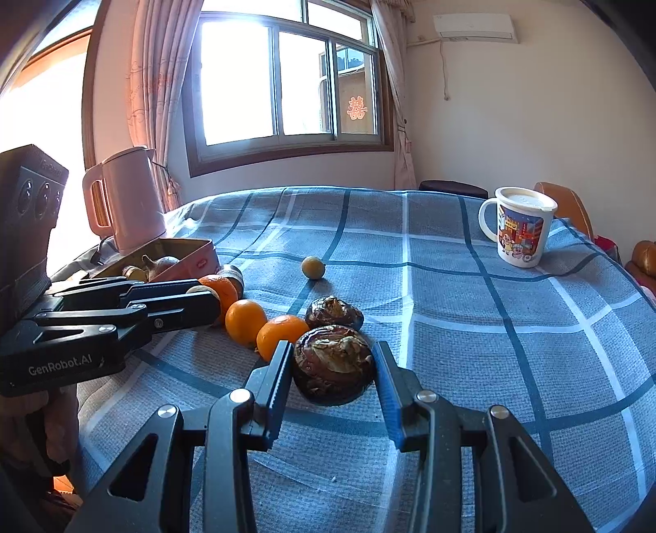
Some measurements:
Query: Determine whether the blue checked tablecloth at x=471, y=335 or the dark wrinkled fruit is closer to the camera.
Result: dark wrinkled fruit
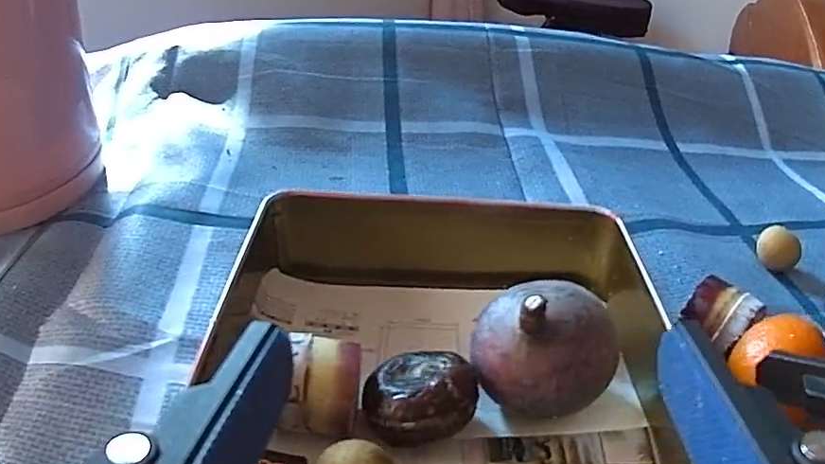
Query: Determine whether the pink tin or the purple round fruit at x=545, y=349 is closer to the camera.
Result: purple round fruit
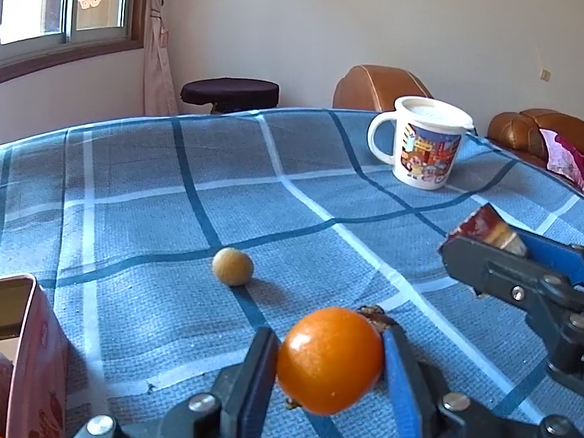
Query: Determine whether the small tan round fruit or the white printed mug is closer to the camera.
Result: small tan round fruit
